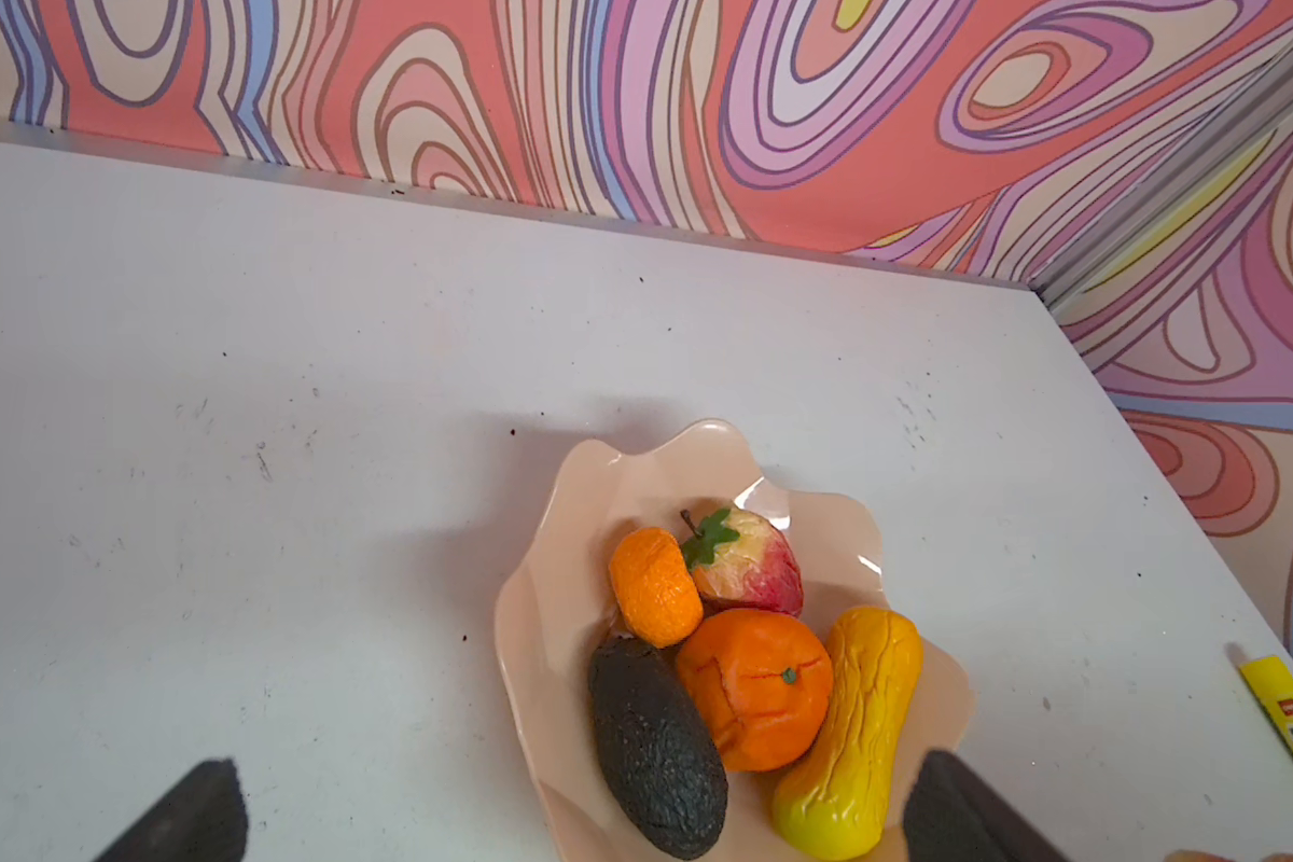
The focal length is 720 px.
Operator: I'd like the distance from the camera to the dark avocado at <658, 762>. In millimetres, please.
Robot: Roughly 309 mm
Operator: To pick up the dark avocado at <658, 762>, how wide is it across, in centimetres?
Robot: Roughly 5.0 cm
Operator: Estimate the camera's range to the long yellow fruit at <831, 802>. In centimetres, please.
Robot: Roughly 32.5 cm
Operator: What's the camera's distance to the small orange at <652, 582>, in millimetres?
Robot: Roughly 359 mm
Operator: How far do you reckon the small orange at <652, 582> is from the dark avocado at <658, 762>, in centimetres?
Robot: Roughly 7.8 cm
